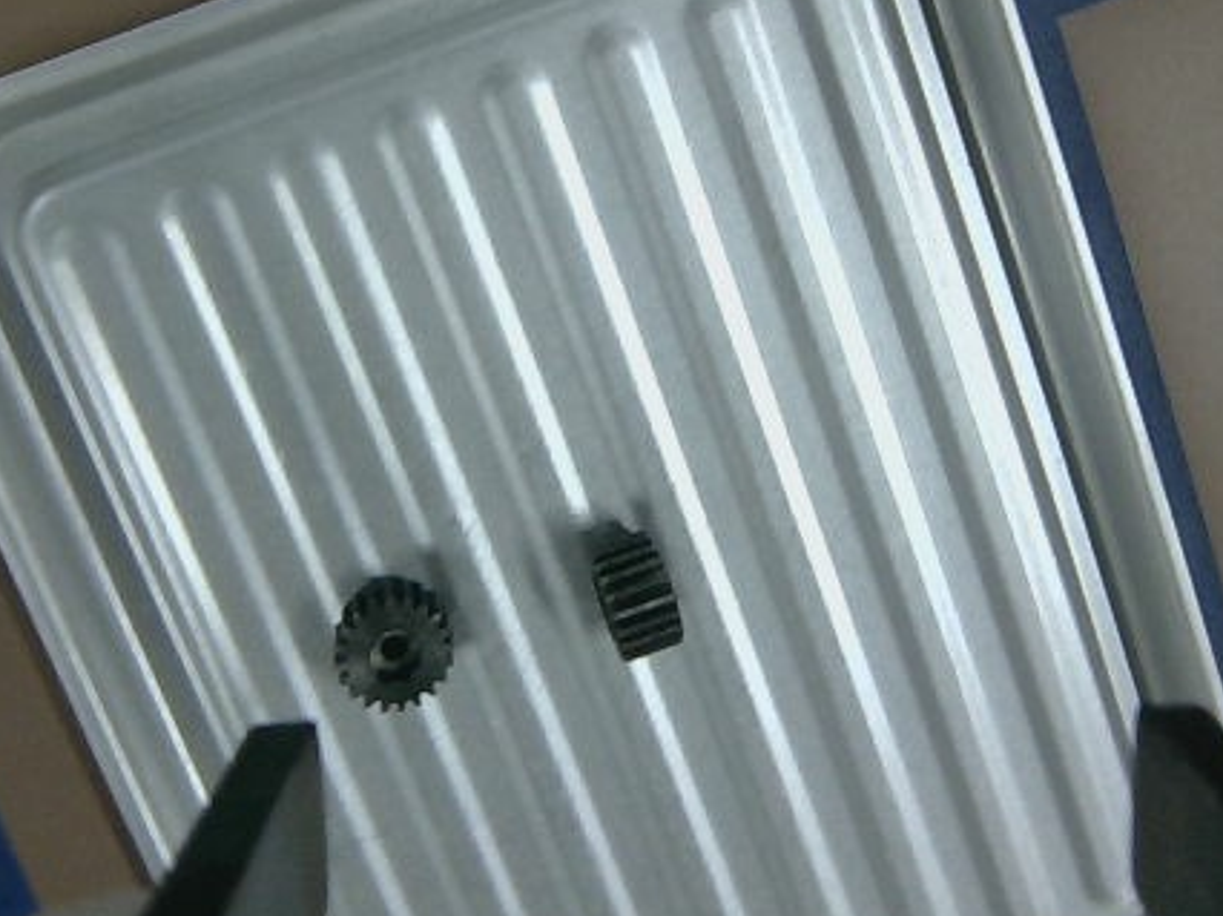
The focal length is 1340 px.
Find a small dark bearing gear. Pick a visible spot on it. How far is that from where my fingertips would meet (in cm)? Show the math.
Where the fingertips would meet: at (718, 742), depth ≈ 16.0 cm
Small dark bearing gear: at (394, 636), depth ≈ 24.4 cm
Ahead = object depth - fingertip depth = 24.4 - 16.0 = 8.4 cm
Right of the fingertips ≈ -5.3 cm
Down from the fingertips ≈ 1.1 cm
Distance = √(ahead² + right² + down²) = √(8.4² + (-5.3)² + 1.1²) = 10.0 cm
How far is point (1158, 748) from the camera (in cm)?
13.8
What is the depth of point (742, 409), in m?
0.257
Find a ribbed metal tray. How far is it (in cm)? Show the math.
Location: (630, 190)
Edge pixels: (60, 674), (1106, 325)
Size in the image = √((1106 - 60)² + (674 - 325)²) = 1103 px
Actual size ≈ 20.3 cm
Depth = focal length · actual size / size in the image = 1340 · 20.3 / 1103 = 24.7 cm
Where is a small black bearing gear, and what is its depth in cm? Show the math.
Location: (635, 592)
Edge pixels: (598, 601), (668, 576)
Size in the image = √((668 - 598)² + (601 - 576)²) = 74 px
Actual size ≈ 1.3 cm
Depth = focal length · actual size / size in the image = 1340 · 1.3 / 74 = 23.5 cm
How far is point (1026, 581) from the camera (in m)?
0.268
